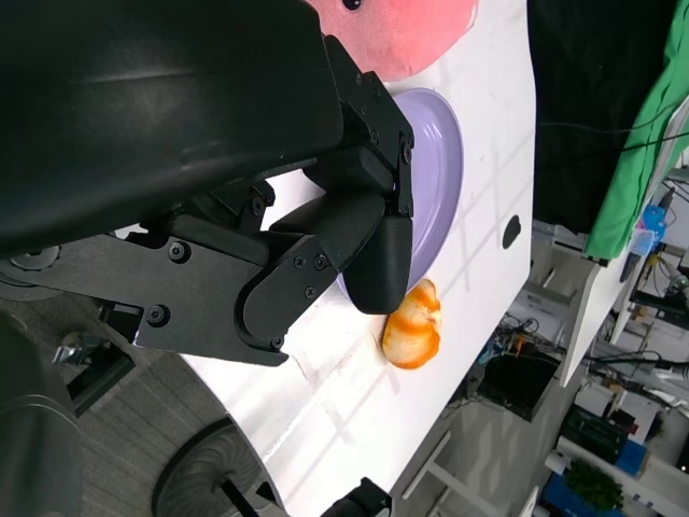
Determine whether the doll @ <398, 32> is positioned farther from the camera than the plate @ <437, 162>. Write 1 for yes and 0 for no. 0
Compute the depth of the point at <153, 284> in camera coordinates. 3.2 inches
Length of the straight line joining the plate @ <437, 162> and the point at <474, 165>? 4.3 inches
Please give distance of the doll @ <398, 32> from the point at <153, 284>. 9.3 inches
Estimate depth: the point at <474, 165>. 20.9 inches
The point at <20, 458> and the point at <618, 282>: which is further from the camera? the point at <618, 282>
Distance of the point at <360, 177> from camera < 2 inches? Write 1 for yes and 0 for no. 0
